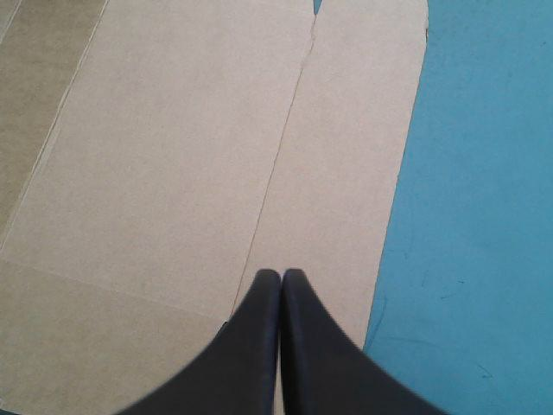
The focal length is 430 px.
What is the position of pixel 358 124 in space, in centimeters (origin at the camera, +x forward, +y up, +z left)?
(35.2, 5.1, -6.8)

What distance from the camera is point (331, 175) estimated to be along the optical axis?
1.120 ft

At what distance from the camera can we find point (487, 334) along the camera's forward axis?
30.5cm

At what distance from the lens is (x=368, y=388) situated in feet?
0.219

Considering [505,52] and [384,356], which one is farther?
[505,52]

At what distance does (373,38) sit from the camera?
37.4cm

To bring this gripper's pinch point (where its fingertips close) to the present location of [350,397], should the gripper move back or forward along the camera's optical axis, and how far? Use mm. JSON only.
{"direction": "back", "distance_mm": 59}

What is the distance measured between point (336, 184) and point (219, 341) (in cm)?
26.6

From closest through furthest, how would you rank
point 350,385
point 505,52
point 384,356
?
1. point 350,385
2. point 384,356
3. point 505,52

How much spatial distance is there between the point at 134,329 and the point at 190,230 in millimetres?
82

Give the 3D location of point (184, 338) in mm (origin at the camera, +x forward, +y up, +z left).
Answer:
(312, -110, 66)

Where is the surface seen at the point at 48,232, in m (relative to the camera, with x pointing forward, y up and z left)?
(0.338, -0.035, 0.178)

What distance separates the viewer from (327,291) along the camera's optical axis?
317 millimetres

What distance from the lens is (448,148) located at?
343 mm

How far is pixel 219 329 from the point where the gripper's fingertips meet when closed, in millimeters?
208

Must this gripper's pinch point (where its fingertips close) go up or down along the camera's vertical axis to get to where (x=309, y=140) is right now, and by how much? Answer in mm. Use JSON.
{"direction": "up", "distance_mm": 71}

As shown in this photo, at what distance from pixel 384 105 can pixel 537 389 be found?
23.2cm

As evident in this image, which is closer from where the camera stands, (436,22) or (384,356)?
(384,356)

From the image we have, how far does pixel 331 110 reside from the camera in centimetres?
35.7

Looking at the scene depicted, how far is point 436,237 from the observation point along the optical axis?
32.5 centimetres

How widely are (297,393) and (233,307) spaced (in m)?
0.258

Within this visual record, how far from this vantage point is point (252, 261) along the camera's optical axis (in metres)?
0.325

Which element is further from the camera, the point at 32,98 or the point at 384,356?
the point at 32,98

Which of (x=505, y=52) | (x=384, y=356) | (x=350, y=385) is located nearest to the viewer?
(x=350, y=385)

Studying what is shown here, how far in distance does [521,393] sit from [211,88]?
326 millimetres

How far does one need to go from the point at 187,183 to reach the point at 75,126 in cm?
11.0

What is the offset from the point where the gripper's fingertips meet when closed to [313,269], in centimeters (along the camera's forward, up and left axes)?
(19.9, -3.0, -2.7)
